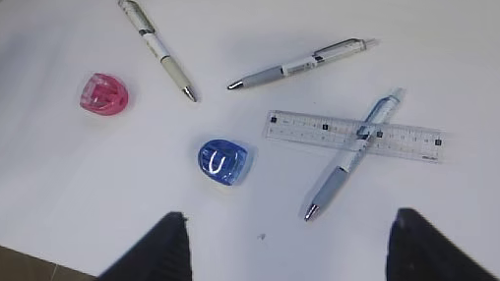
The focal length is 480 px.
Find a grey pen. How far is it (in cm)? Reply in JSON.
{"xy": [343, 48], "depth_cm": 46.1}
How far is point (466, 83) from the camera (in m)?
0.45
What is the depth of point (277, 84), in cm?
46.5
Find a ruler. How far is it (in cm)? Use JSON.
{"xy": [407, 141], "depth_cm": 42.6}
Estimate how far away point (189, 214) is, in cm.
43.6
